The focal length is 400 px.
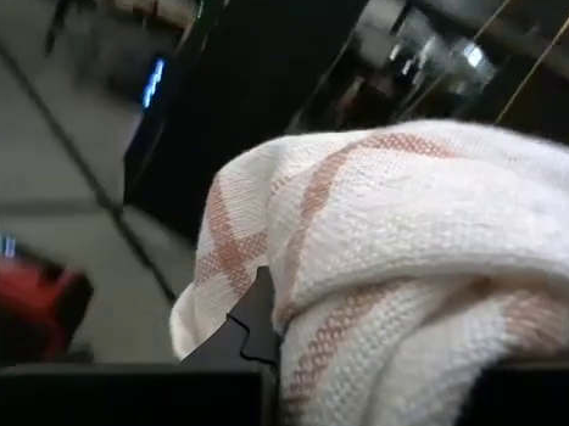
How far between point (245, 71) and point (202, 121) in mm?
324

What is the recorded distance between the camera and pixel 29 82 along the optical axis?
279.4cm

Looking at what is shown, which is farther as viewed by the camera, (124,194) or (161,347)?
(124,194)

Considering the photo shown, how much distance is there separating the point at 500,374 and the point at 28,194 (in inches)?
90.21

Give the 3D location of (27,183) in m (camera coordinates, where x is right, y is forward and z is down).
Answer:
(-1.356, 1.965, -0.158)

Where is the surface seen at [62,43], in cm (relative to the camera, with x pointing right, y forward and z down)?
(-192.5, 326.9, -147.6)

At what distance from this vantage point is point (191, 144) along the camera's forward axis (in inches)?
77.38

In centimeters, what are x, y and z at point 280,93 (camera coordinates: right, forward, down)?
(-2.1, 177.0, -53.5)

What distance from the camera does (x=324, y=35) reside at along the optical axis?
1639mm

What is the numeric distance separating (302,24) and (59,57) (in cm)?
277.3

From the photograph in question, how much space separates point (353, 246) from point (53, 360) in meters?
1.37

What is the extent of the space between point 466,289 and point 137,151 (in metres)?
2.47

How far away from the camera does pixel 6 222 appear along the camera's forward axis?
1.69 meters

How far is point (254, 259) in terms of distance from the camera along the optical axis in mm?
118

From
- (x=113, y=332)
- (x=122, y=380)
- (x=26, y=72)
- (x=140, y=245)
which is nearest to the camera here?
(x=122, y=380)

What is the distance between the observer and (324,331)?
6.5cm

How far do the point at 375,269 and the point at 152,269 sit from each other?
206.2 cm

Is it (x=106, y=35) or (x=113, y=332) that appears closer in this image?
(x=113, y=332)

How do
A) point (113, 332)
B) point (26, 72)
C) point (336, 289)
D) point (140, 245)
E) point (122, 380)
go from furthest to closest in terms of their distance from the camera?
point (26, 72) > point (140, 245) > point (113, 332) > point (336, 289) > point (122, 380)

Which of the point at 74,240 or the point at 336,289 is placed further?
the point at 74,240

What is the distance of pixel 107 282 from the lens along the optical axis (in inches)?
68.57

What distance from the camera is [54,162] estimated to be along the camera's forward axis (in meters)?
2.23

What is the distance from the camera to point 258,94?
178.8 centimetres
